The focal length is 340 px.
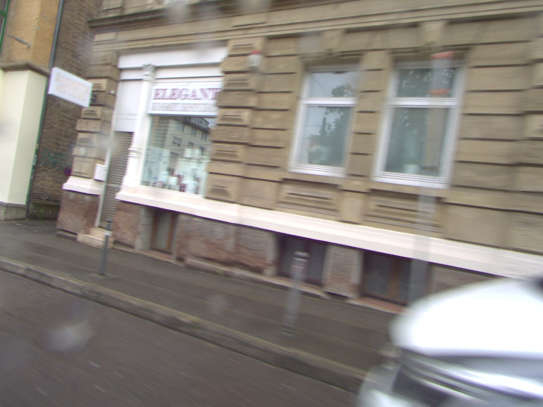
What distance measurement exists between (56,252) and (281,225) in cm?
474

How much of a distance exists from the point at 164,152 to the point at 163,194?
1225mm

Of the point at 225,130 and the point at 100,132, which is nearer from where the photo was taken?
the point at 225,130

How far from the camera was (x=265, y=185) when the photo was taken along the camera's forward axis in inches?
255

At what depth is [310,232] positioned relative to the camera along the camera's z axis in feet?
19.5

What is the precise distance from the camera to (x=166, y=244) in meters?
8.00

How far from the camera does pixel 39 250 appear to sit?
280 inches

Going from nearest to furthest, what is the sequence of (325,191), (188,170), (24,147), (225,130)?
(325,191), (225,130), (188,170), (24,147)

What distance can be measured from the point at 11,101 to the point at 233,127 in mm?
8610

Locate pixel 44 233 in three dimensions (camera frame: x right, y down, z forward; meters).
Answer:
(-6.30, 0.81, 9.40)

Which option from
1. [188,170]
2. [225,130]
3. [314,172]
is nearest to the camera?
[314,172]

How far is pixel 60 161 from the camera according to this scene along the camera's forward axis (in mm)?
11727

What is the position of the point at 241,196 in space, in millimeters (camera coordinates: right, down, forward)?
(-590, -119, 6697)

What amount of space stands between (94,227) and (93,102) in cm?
311

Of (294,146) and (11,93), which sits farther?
(11,93)

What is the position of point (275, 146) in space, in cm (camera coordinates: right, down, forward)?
(7, -104, 648)

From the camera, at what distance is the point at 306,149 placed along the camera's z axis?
22.1 ft

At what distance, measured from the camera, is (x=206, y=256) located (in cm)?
670

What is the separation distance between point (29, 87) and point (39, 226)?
415 cm

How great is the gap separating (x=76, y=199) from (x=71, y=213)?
1.23ft

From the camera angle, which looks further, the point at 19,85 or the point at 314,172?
the point at 19,85

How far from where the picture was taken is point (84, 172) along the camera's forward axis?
28.5 feet

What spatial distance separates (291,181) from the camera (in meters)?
6.34
